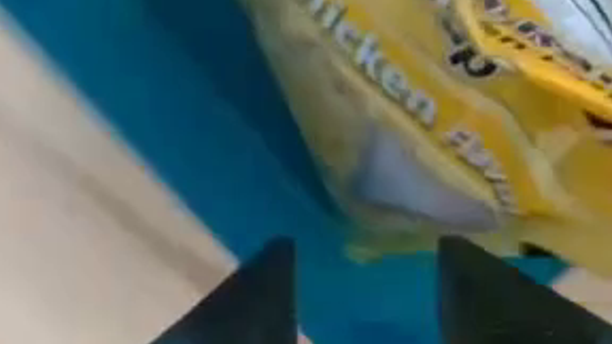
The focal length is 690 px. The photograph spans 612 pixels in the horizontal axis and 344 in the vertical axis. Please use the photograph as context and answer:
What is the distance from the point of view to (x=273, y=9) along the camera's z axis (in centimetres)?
13.1

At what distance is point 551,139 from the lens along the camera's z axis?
115 millimetres

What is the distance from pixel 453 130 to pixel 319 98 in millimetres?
30

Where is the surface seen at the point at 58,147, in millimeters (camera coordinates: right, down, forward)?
(-71, -7, 198)

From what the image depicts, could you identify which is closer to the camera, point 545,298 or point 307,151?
point 545,298

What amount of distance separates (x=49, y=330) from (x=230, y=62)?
0.320ft

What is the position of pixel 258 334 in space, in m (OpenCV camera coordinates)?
(-0.005, 0.017, 0.073)

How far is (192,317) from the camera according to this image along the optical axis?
0.078 metres

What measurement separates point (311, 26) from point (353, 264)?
0.098 meters

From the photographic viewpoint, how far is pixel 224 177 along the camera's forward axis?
20.1 cm

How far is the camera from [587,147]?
11.3cm

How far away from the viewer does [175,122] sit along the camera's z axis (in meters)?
0.197

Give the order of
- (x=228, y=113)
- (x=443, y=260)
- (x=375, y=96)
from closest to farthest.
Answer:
(x=443, y=260) → (x=375, y=96) → (x=228, y=113)

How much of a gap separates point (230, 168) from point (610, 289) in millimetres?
120

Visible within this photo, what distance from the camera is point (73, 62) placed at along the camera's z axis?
194mm

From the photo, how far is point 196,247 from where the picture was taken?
20.5cm

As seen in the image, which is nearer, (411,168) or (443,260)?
(443,260)

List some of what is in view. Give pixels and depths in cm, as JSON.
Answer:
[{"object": "yellow packet", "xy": [487, 35], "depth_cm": 10.6}]
